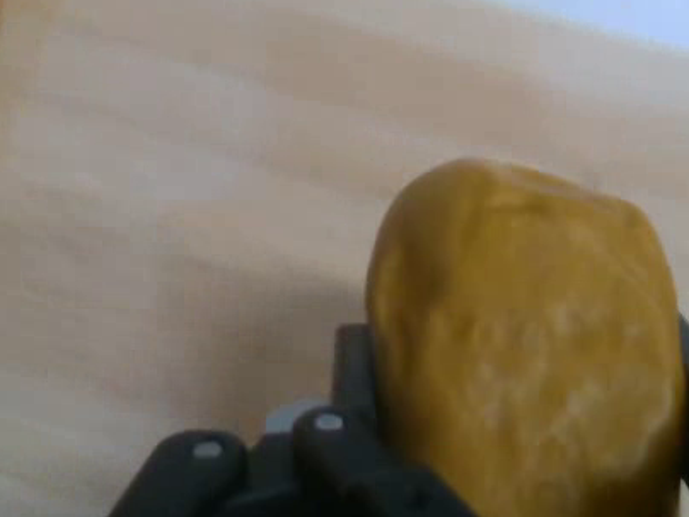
What depth does the camera see the spot at column 376, row 369 at? Give it in mm. Roughly is fine. -> approximately 162 mm
Depth estimate for the board @ column 167, row 234, please. Give it in mm. Roughly is fine. -> approximately 268 mm
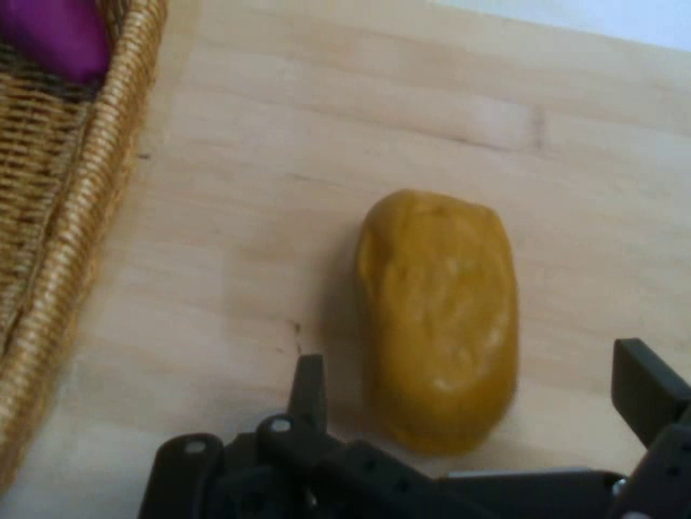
What depth does the camera see the wicker basket @ column 65, row 238 at? Give it in mm. Roughly is fine. -> approximately 191 mm
Depth estimate for the spot at column 295, row 350, please. Give it in mm. Roughly is fine. -> approximately 248 mm
